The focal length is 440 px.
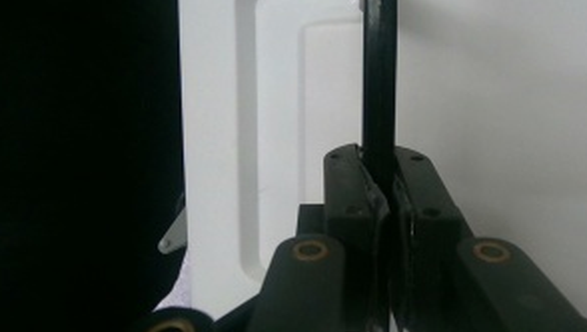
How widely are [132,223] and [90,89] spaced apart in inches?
14.74

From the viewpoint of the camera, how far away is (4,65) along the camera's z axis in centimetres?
99.0

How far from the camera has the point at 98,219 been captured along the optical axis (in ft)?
3.875

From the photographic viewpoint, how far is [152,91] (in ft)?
3.848

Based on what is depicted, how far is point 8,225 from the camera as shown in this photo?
3.510 ft

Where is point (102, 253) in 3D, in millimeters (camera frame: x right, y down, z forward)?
(-502, 230, 1213)

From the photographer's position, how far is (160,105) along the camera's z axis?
119.3cm

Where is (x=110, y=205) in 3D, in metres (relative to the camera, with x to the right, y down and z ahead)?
(-0.473, 0.101, 1.188)

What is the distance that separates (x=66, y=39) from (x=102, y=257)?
562 millimetres

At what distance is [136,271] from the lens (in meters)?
1.282

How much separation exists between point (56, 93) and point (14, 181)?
22.1 cm

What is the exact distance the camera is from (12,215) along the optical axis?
3.507 feet

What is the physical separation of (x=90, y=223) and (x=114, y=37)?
18.67 inches

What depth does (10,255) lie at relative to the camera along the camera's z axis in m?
1.089

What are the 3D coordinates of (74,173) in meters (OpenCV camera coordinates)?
(-0.530, 0.016, 1.117)

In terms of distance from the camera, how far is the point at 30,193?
3.531 ft

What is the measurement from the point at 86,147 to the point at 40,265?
0.310m

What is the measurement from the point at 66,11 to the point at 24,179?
397mm
